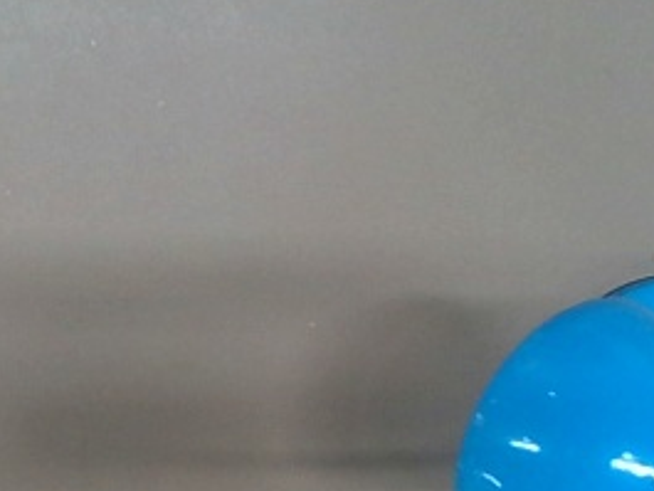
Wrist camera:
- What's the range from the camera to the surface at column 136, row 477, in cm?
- ~55.9 cm.
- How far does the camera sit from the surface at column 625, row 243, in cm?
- ~59.2 cm.
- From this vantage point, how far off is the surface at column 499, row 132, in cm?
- ~56.6 cm.
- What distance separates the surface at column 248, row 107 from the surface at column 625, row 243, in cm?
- ~23.4 cm.
